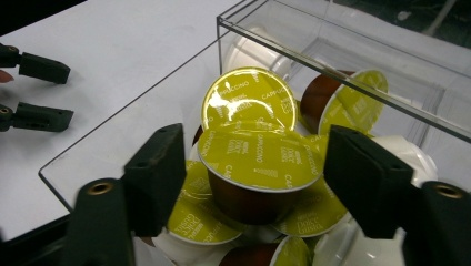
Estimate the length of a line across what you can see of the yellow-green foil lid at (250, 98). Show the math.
Real span ≈ 4.8 cm
Opposite edges: (204, 98), (293, 98)
Apparent span = 293 - 204 = 89 px
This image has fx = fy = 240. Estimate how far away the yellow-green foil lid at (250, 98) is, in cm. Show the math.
Depth = focal length * real span / apparent span = 240 * 4.8 / 89 = 12.9 cm
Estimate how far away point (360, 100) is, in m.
0.14
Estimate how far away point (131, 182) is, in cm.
6.0
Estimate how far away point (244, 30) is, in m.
0.13
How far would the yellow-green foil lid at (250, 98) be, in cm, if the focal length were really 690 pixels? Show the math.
Depth = focal length * real span / apparent span = 690 * 4.8 / 89 = 37.2 cm
